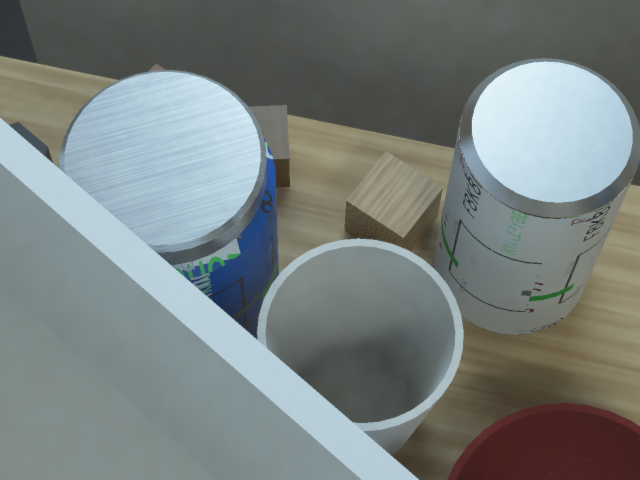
Which is further off, the cube at pixel column 393, row 204 or the jar at pixel column 184, row 181?
=> My answer is the cube.
Can you tell how far the cup at pixel column 366, row 333 is from the camera?
=> About 61.3 centimetres.
How far away does the can at pixel column 533, row 192 sit from the point where this was shot?
=> Looks like 52.7 centimetres.
What's the camera depth reading for point column 132, row 206?
=> Estimated at 52.1 centimetres.
Please identify which of point column 205, row 226 and point column 52, row 102 is nearest the camera.
=> Point column 205, row 226 is nearer the lens.
